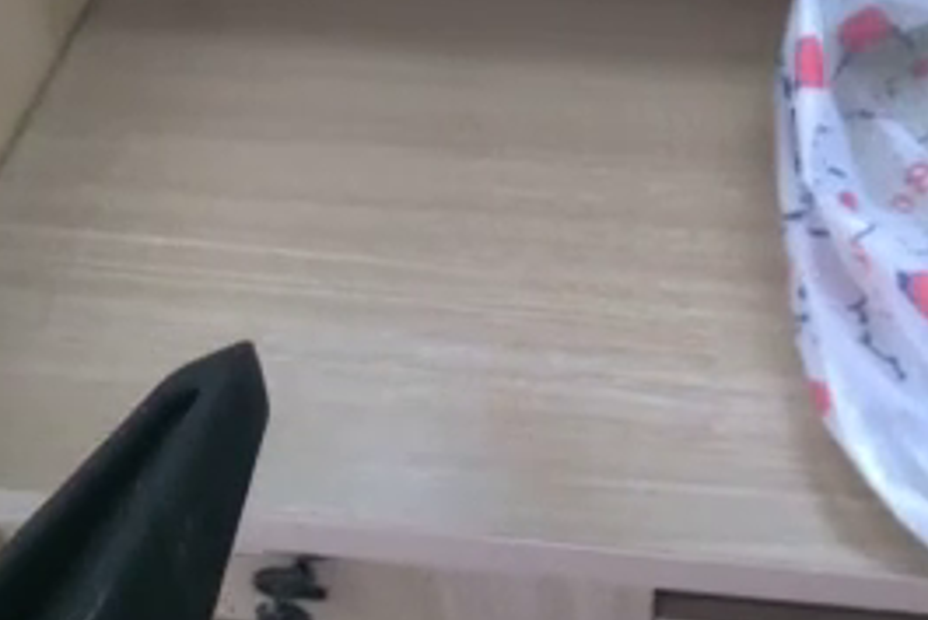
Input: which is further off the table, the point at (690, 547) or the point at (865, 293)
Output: The point at (865, 293) is higher.
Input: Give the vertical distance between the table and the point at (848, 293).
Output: It's 0.048 metres up.
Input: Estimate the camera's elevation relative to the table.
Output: It's 0.383 metres up.
